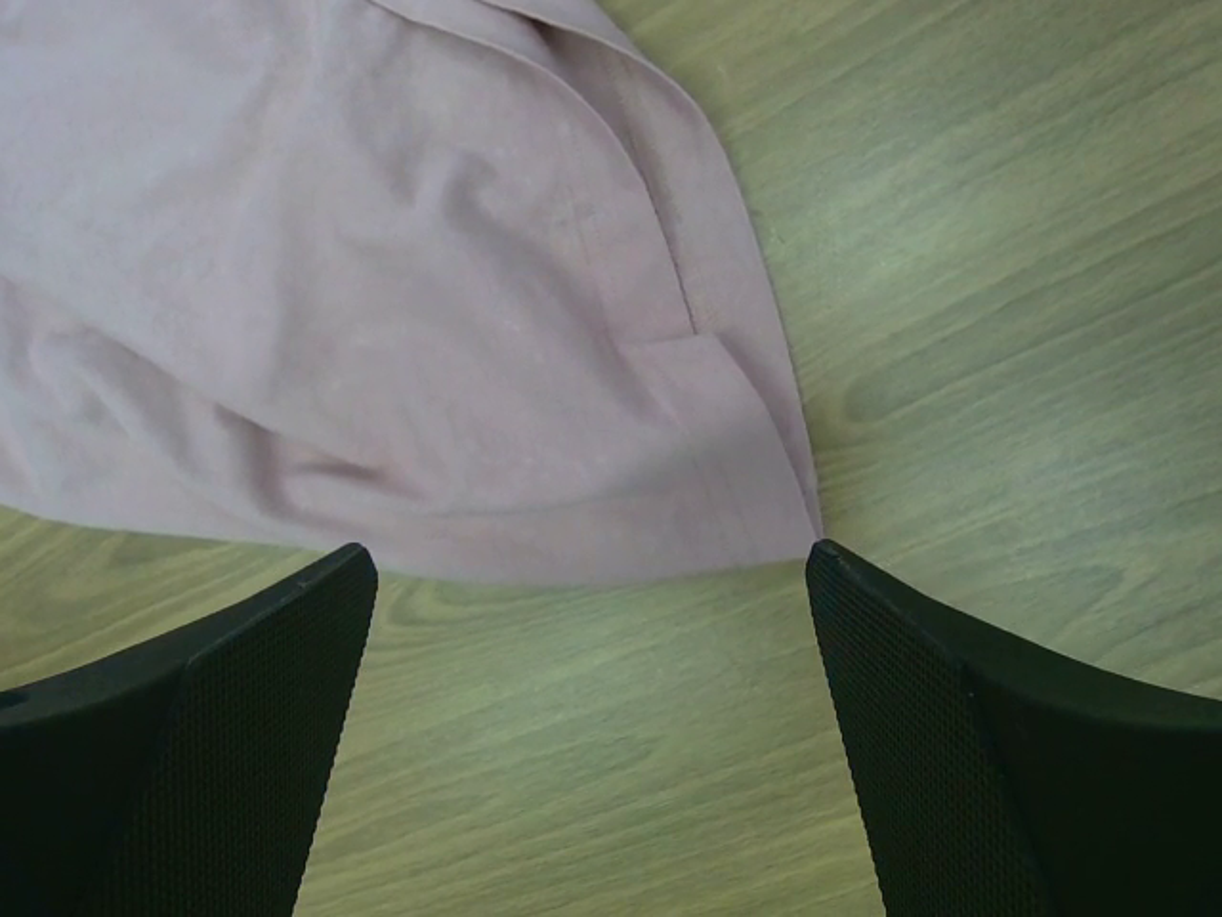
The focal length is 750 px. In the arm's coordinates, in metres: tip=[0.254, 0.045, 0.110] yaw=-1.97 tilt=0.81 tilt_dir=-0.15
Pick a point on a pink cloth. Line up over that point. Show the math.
Pink cloth: pixel (396, 276)
Going straight down, the gripper lands at: (672, 496)
Gap right in the image ≈ -0.094 m
Gap up in the image ≈ 0.073 m
Image right, in the arm's axes = (cos(yaw), sin(yaw)) = (cos(-1.97), sin(-1.97)) = (-0.389, -0.921)
Image up, in the arm's axes = (-sin(yaw), cos(yaw)) = (0.921, -0.389)
Move = gap right × image right + gap up × image up = -0.094 × (-0.389, -0.921) + 0.073 × (0.921, -0.389) = (0.104, 0.058) m
Goal = tip + move = (0.254, 0.045) + (0.104, 0.058) = (0.358, 0.103) m
Distance to move = √(0.104² + 0.058²) = 0.119 m
Already lined up (within 0.02 m)? 0.119 ≥ 0.02, so no
